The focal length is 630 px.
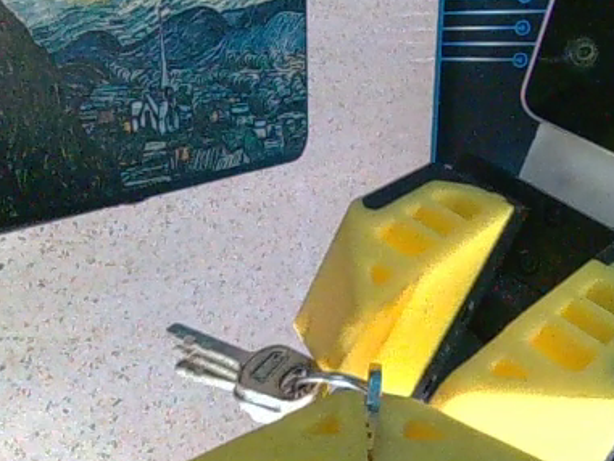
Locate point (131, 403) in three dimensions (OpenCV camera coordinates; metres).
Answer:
(-0.099, 0.098, 0.371)

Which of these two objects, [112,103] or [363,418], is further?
[112,103]

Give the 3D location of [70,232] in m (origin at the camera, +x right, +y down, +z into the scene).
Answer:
(-0.116, 0.001, 0.319)

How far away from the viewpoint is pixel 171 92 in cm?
24.4

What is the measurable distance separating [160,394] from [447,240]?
0.968ft

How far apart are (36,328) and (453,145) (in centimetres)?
57.2

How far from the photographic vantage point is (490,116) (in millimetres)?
737

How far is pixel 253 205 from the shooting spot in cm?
44.6

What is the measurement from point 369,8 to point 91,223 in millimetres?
345

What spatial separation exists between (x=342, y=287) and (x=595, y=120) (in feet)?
0.285

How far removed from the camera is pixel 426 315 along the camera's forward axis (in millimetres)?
140

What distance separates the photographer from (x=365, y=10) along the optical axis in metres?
0.552

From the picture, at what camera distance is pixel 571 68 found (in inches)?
6.19

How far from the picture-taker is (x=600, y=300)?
0.438 feet

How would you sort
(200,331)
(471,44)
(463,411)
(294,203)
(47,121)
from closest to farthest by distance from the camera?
(463,411), (47,121), (200,331), (294,203), (471,44)

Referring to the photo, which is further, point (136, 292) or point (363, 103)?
point (363, 103)

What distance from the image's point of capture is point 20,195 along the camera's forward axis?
0.196 meters

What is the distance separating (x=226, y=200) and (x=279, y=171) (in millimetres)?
64

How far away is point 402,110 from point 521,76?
0.172 metres

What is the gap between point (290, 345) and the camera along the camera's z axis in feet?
1.684

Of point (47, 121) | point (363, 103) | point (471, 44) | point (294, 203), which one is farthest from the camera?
point (471, 44)

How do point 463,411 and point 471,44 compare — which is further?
point 471,44

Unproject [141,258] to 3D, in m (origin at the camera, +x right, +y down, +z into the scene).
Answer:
(-0.092, 0.015, 0.361)
